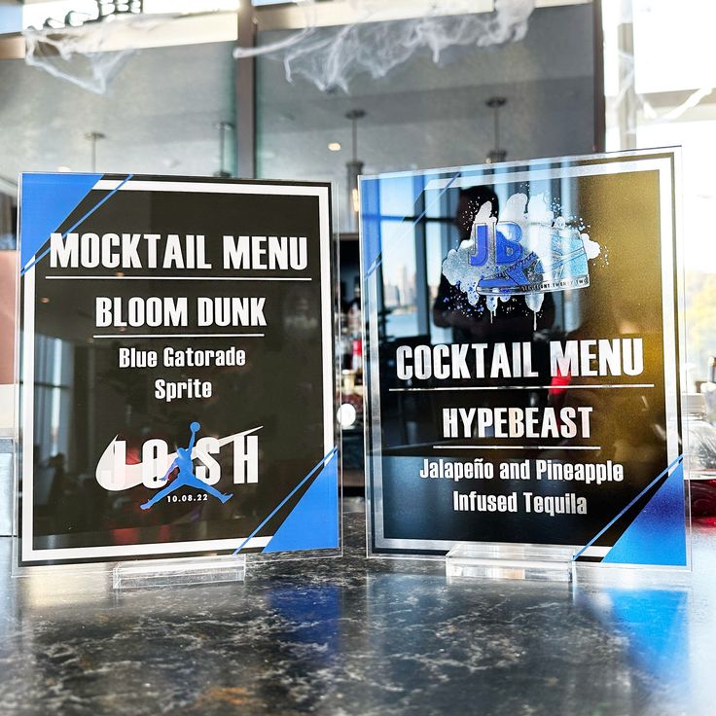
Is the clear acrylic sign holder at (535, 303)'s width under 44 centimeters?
Yes
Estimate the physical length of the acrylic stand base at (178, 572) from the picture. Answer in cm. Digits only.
8.3
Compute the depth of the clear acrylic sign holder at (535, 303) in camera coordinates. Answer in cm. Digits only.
70.7
